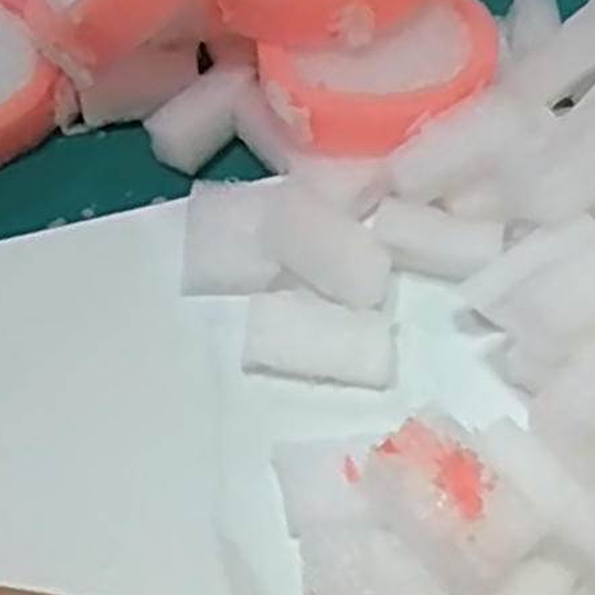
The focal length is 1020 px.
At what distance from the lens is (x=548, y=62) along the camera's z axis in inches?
16.05

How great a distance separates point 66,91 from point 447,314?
189 mm

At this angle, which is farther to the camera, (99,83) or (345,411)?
(99,83)

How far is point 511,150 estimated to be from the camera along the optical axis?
372 millimetres

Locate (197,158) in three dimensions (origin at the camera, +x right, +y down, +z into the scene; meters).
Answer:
(-0.044, -0.060, 0.436)

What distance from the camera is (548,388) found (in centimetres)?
33.7

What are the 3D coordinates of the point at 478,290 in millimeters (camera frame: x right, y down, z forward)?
(65, -3, 373)

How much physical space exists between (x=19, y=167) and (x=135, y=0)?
9.5cm

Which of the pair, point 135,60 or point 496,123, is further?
point 135,60

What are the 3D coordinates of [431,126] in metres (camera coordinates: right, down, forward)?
(0.050, -0.065, 0.384)

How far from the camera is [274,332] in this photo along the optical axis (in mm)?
378

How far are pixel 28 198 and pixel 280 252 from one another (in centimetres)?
11.5

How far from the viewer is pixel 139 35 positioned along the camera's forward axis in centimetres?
40.3

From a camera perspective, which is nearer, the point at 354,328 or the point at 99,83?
the point at 354,328

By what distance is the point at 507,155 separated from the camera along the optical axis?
0.373m

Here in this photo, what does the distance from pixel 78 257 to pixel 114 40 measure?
0.089m

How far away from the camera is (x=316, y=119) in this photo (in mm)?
392

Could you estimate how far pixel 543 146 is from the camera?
1.204 feet

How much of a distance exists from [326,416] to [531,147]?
121 millimetres

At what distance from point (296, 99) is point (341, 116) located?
0.019 meters

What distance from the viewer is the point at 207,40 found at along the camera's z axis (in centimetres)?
45.5
